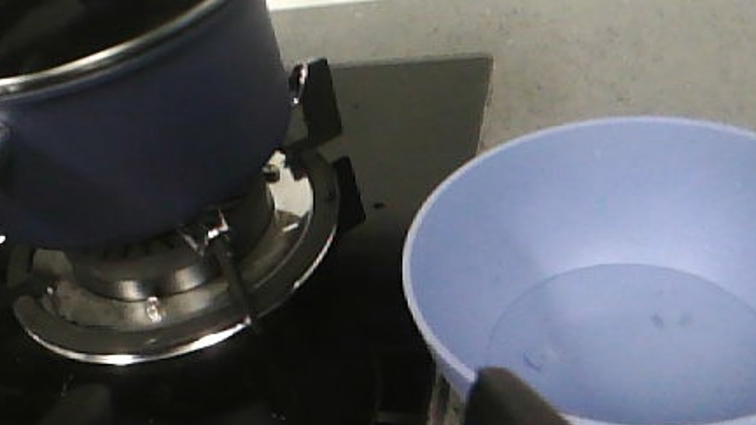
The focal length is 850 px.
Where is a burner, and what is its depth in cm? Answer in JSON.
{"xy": [170, 294], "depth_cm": 40.4}
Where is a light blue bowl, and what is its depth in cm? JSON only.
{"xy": [644, 266], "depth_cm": 34.2}
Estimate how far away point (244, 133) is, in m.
0.361
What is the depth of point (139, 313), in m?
0.403
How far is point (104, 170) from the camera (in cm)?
33.5
